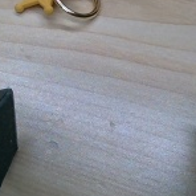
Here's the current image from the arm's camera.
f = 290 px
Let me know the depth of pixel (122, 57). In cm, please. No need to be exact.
About 12 cm from the camera.

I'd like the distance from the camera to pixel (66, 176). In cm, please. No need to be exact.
I'd estimate 10 cm.

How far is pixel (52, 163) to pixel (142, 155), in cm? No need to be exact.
Roughly 3 cm in a straight line.

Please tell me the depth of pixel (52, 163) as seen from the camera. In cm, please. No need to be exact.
Around 10 cm.

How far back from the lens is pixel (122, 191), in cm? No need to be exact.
Looks like 10 cm.

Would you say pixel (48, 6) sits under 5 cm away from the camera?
no

